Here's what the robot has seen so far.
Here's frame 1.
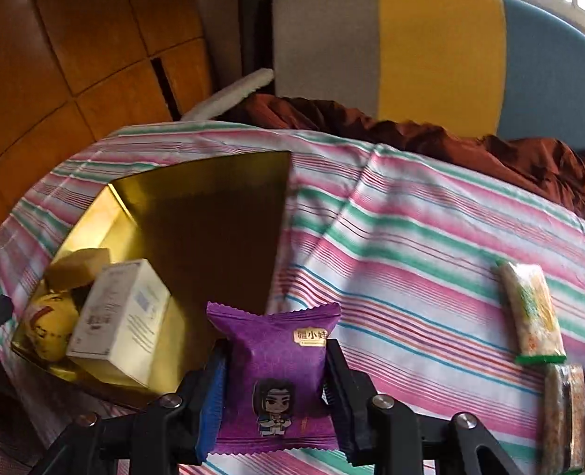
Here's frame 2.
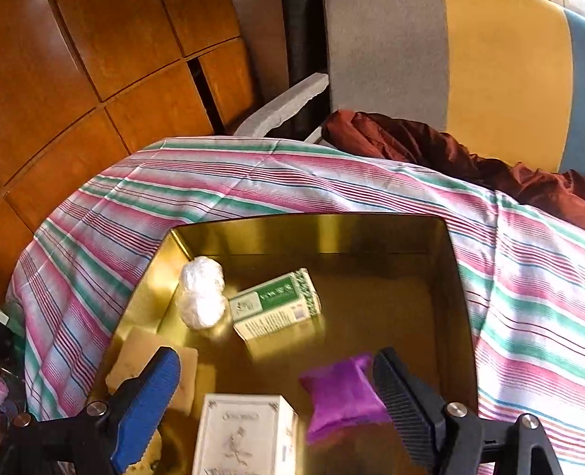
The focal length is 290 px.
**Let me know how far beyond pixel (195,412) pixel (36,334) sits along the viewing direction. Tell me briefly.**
Approximately 0.094 m.

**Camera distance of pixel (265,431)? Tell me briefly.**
Pixel (265,431) sits about 0.131 m away.

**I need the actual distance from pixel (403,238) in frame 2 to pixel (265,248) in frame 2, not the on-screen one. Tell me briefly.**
My estimate is 0.138 m.

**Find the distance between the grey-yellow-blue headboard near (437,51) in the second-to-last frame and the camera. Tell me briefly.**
0.622 m or so.

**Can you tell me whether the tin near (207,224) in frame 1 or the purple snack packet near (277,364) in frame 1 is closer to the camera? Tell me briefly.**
Should be the purple snack packet.

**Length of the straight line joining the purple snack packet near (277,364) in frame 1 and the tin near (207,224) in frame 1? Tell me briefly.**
About 0.253 m.

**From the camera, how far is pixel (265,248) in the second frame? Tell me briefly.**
Roughly 0.297 m.

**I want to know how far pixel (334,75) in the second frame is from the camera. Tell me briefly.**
Roughly 0.812 m from the viewpoint.

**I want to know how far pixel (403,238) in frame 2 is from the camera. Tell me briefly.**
Pixel (403,238) in frame 2 sits about 0.248 m away.

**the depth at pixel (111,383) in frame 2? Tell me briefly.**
Approximately 0.164 m.

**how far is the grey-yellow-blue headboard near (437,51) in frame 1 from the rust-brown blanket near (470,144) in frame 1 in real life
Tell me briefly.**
About 0.500 m, straight-line.

